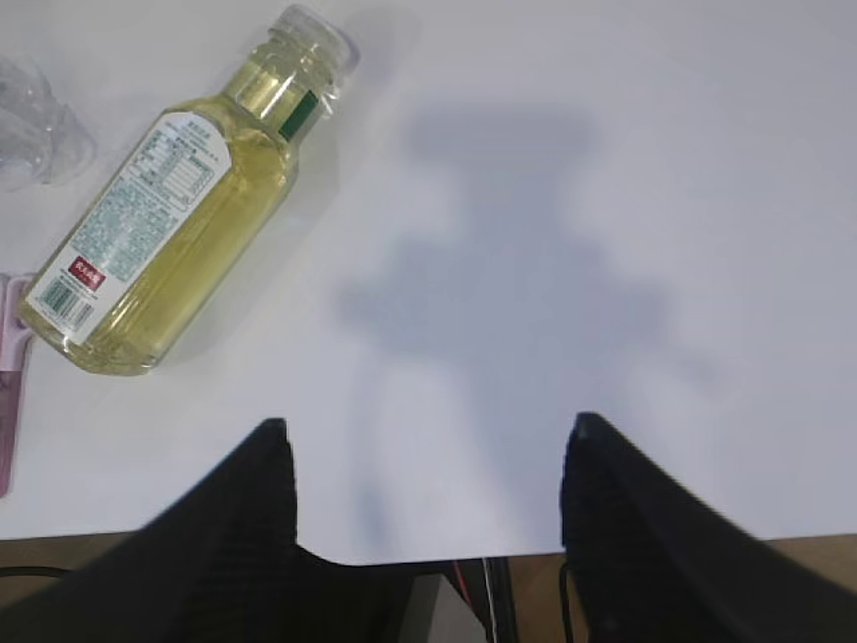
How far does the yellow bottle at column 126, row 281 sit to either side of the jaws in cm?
Left 13 centimeters
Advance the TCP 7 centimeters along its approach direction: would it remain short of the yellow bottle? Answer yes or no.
Yes
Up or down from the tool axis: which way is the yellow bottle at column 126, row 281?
Down
